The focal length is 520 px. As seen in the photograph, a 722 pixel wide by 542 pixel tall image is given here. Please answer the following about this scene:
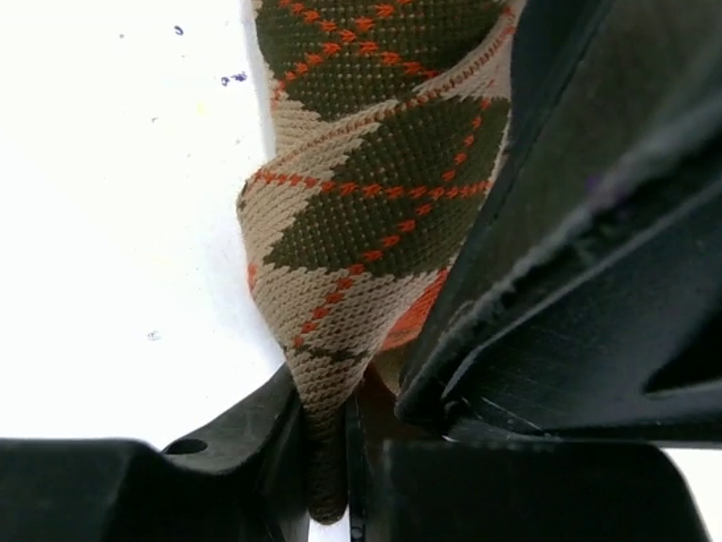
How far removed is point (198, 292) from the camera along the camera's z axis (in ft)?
0.479

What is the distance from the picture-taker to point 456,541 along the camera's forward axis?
3.0 cm

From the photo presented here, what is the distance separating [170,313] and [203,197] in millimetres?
36

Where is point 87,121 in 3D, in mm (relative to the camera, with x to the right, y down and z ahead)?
(-67, -36, 126)

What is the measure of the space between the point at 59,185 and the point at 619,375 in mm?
132

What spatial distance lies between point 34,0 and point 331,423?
0.115m

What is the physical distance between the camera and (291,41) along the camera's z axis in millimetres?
89

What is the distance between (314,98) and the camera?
0.091 m

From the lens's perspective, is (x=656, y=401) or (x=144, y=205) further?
(x=144, y=205)

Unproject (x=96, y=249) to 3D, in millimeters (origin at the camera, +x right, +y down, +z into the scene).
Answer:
(-71, -6, 137)

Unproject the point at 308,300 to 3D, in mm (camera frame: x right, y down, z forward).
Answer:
(-10, 6, 98)

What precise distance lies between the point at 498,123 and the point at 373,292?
3.9 cm

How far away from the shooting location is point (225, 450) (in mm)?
71

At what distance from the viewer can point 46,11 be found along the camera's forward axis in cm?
11.6

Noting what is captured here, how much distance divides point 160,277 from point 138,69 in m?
0.054

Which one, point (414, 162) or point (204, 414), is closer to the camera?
point (414, 162)

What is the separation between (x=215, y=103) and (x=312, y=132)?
5.0cm

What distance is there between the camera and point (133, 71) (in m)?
0.124

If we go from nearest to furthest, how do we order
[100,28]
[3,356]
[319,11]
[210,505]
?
[210,505] → [319,11] → [100,28] → [3,356]

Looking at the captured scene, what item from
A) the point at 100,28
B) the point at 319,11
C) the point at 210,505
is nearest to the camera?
the point at 210,505

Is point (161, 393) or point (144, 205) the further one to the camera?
point (161, 393)

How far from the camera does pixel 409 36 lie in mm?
86

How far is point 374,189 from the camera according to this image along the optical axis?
9.0 cm
